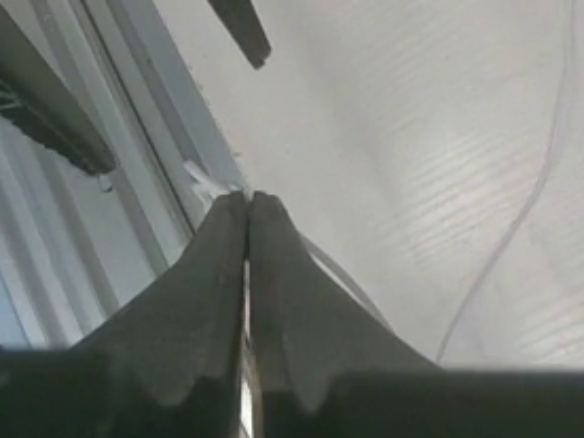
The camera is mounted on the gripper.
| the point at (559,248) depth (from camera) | 34.0 cm. |
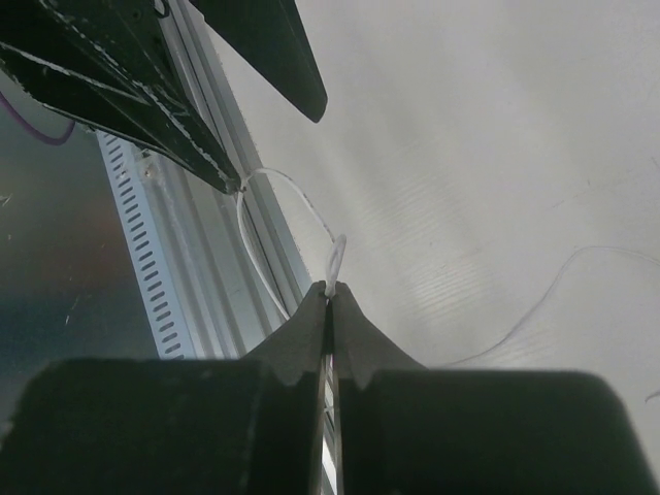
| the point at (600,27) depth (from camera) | 30.9 cm. |
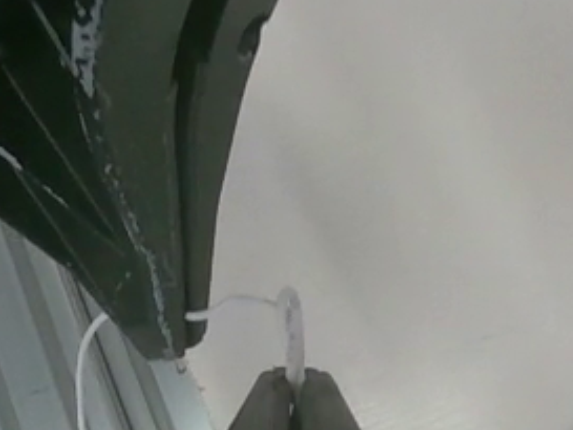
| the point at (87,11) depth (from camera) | 10.8 cm. |
